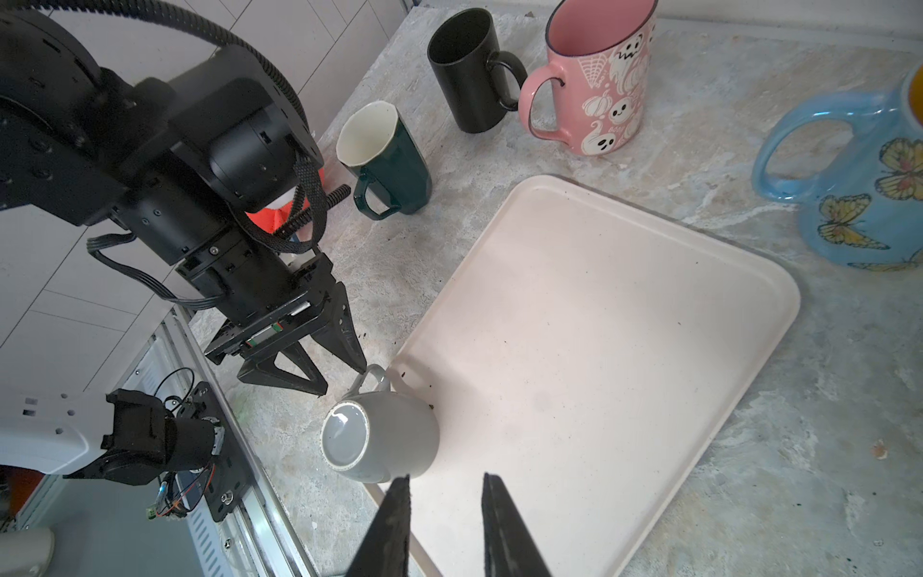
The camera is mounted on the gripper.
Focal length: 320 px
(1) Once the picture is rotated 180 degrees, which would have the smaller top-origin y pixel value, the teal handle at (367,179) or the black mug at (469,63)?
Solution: the teal handle
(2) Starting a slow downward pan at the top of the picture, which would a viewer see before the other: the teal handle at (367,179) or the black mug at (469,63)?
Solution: the black mug
